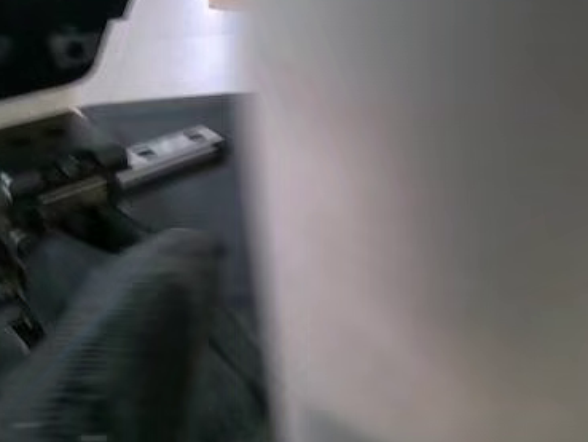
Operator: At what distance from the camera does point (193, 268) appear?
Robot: approx. 0.086 meters
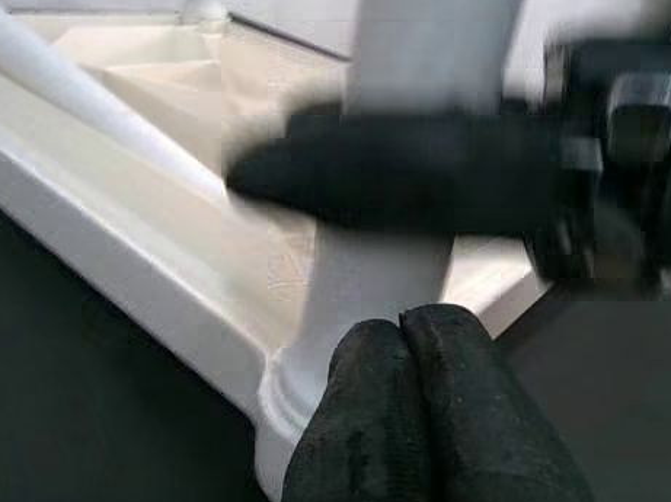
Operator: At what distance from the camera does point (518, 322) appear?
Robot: approx. 0.300 meters
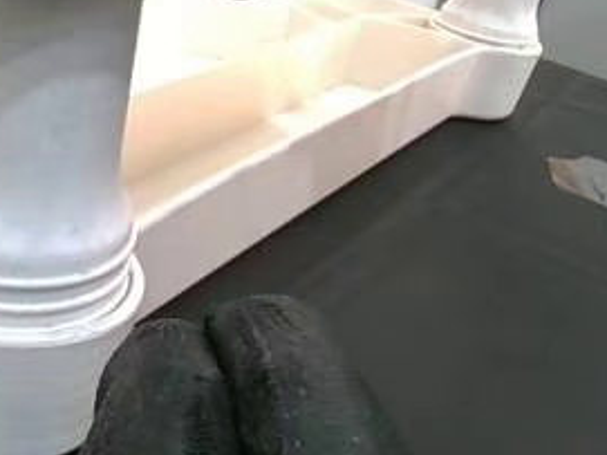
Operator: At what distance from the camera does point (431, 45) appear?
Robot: approx. 0.446 meters
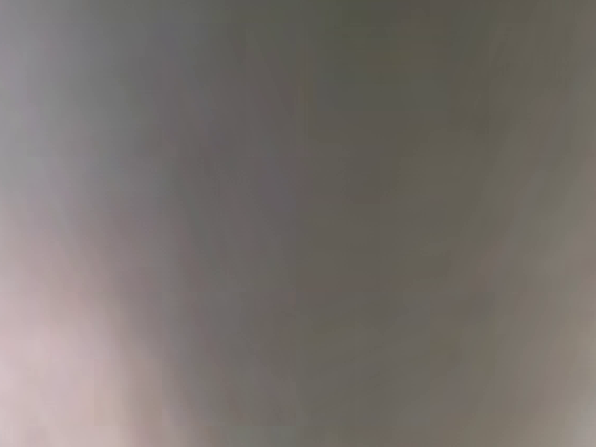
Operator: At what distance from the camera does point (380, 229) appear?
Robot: approx. 0.046 meters
